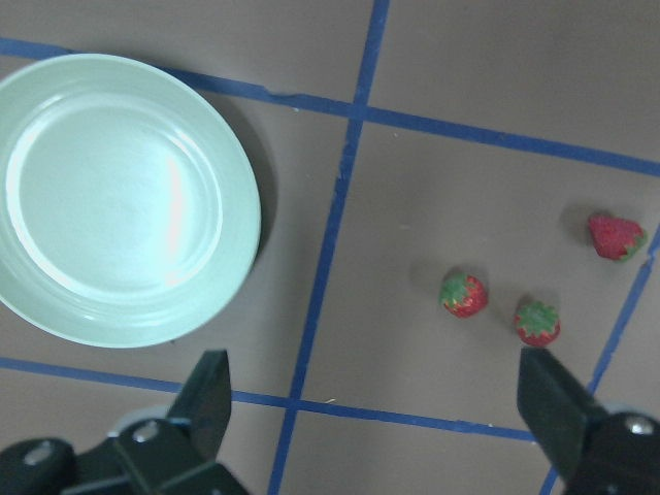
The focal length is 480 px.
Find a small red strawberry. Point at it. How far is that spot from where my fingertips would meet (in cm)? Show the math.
Where the fingertips would meet: at (373, 362), depth ≈ 15.9 cm
Small red strawberry: at (464, 296), depth ≈ 33.8 cm
Forward = object depth - fingertip depth = 33.8 - 15.9 = 17.9 cm
Right of the fingertips ≈ 7.7 cm
Down from the fingertips ≈ -0.3 cm
Distance = sqrt(forward^2 + right^2 + down^2) = sqrt(17.9^2 + 7.7^2 + (-0.3)^2) = 19.5 cm
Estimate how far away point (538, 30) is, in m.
0.313
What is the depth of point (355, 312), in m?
0.370
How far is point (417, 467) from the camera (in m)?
0.417
